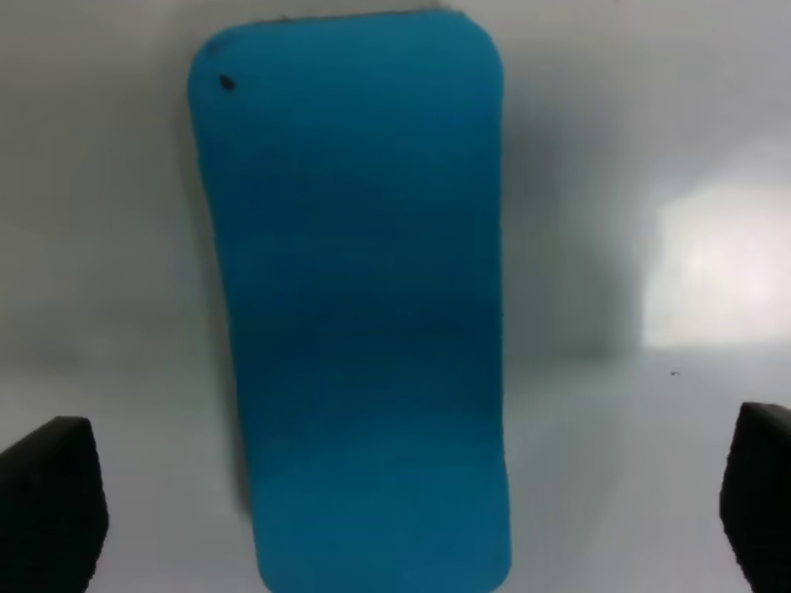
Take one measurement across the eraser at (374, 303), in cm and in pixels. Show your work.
Real size ≈ 4.7 cm
Opposite edges: (227, 306), (500, 301)
Size in pixels = √((500 − 227)² + (306 − 301)²) = 273 px
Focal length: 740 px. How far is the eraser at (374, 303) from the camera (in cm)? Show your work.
Distance from the camera = focal length × real size ÷ size in pixels = 740 × 4.7 ÷ 273 = 12.7 cm
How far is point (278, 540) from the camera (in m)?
0.142
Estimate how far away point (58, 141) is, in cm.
12.7
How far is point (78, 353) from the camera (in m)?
0.140
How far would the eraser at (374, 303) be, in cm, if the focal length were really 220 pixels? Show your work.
Distance from the camera = focal length × real size ÷ size in pixels = 220 × 4.7 ÷ 273 = 3.8 cm
